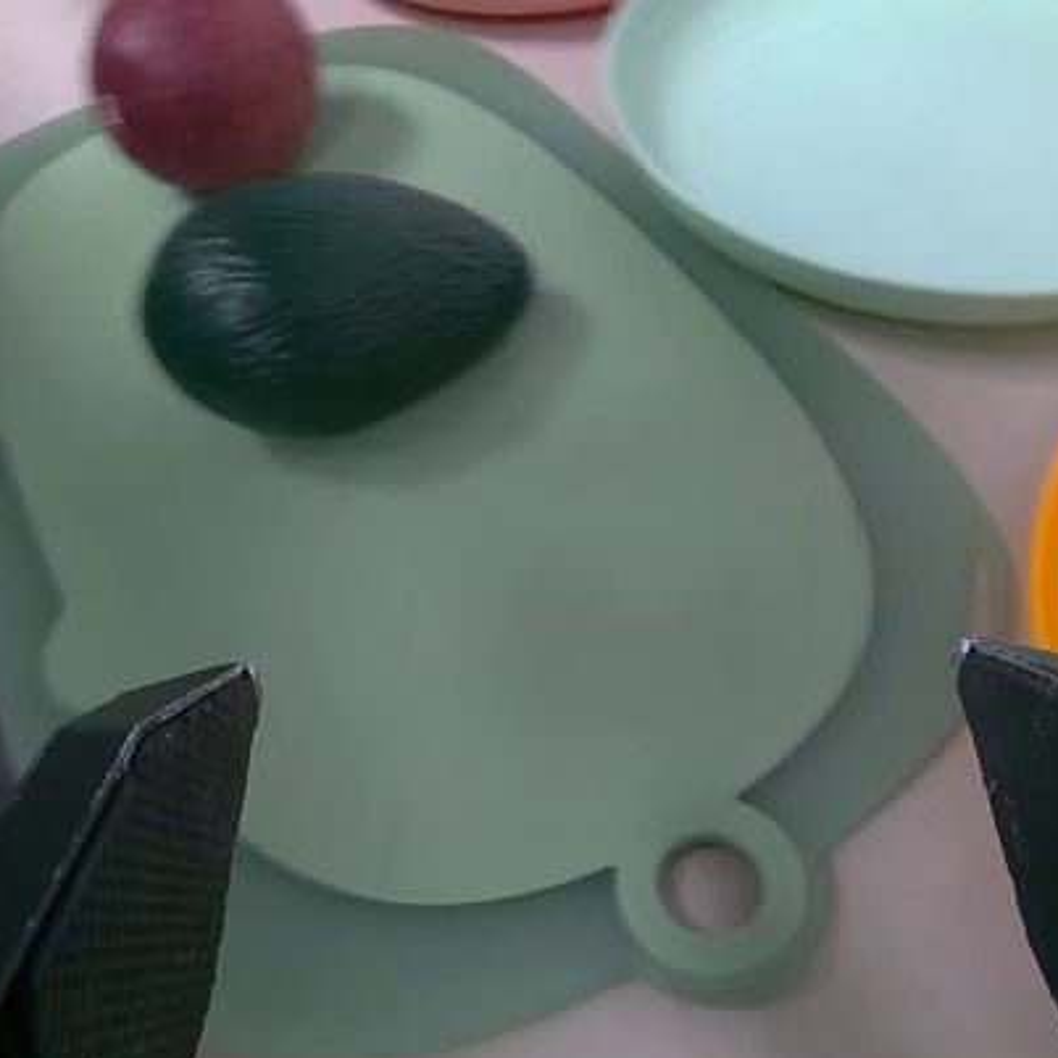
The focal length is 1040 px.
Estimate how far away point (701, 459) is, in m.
0.235
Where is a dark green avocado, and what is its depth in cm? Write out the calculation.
Pixel: (317, 301)
Endpoints: (143, 305), (525, 305)
Span in pixels = 525 - 143 = 382 px
True span ~ 8.5 cm
Distance = focal length * true span / span in pixels = 1040 * 8.5 / 382 = 23.1 cm
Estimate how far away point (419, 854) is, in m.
0.190
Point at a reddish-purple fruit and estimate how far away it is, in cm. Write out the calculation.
Pixel: (203, 80)
Endpoints: (96, 96), (314, 96)
Span in pixels = 314 - 96 = 218 px
True span ~ 5.7 cm
Distance = focal length * true span / span in pixels = 1040 * 5.7 / 218 = 27.2 cm
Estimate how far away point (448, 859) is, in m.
0.189
